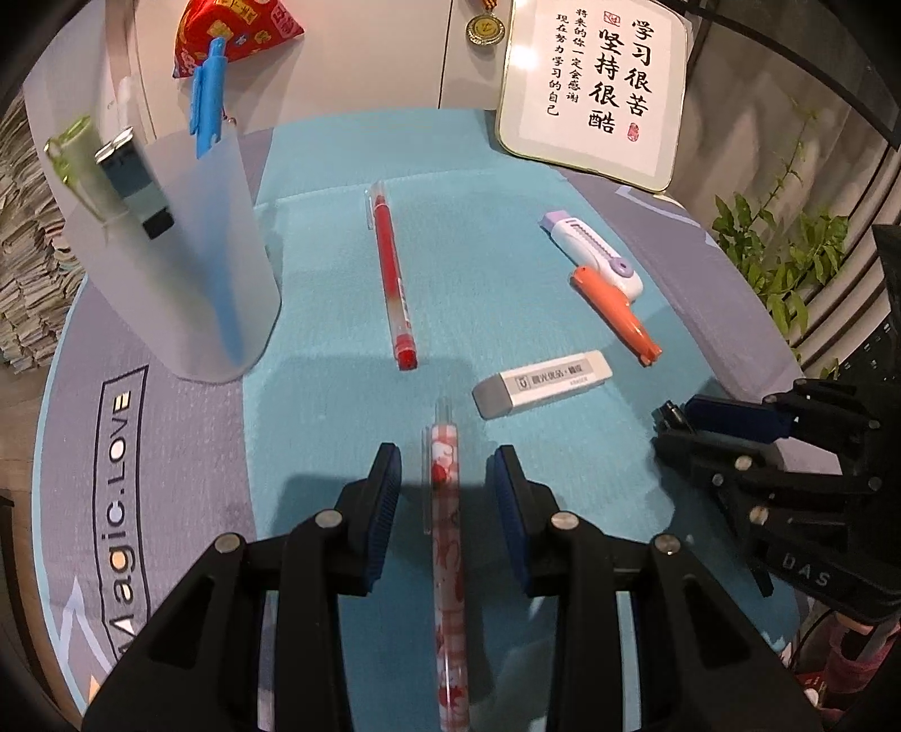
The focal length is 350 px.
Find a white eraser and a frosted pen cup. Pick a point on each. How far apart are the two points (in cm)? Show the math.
White eraser: at (544, 383), depth ≈ 14.0 cm
Frosted pen cup: at (186, 271), depth ≈ 8.6 cm
Difference across the image ≈ 13.2 cm
Depth difference = 14.0 - 8.6 = 5.4 cm
Straight-line distance = √(difference across the image² + depth difference²) = √(13.2² + 5.4²) = 14.3 cm
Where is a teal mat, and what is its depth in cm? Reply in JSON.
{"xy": [479, 186], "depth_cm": 23.3}
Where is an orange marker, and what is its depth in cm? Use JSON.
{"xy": [614, 307], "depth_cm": 17.0}
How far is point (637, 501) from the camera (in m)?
0.125
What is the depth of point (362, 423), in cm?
13.2
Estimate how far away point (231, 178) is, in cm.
9.3
